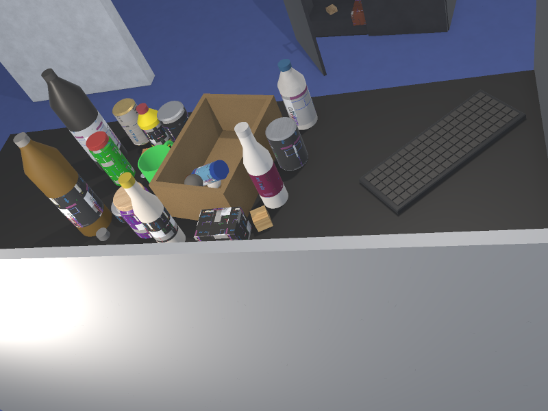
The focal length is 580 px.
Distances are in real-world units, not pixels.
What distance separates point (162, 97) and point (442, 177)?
1973 mm

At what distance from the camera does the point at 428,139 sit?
126.8 cm

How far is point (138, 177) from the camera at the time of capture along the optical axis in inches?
59.75

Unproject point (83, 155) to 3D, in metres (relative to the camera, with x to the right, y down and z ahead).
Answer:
(-0.548, -0.145, 1.653)

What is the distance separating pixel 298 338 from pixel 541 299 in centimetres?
39.2

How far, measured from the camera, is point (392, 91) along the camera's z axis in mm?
1422

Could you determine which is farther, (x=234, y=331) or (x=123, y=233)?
(x=123, y=233)

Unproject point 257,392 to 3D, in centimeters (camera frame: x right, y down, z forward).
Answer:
(-3.6, 40.1, 123.2)

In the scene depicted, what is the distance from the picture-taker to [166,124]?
4.797 feet

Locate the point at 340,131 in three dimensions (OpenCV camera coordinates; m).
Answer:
(0.161, -0.180, 1.392)

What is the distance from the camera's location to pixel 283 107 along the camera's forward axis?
1.51 meters

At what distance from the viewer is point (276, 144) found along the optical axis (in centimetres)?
129.2

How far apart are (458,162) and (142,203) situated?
2.185ft

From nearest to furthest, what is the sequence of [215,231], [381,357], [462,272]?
[462,272] → [381,357] → [215,231]

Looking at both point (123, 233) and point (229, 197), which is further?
point (123, 233)

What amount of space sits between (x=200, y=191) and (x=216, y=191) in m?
0.04

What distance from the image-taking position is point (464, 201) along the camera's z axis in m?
1.16

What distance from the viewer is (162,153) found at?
146.6 centimetres

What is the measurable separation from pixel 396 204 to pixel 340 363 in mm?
353

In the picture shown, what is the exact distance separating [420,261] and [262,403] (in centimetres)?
70.4

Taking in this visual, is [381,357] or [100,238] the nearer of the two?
[381,357]

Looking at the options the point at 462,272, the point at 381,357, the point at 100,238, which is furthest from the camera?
the point at 100,238

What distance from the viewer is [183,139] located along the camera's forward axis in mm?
1378
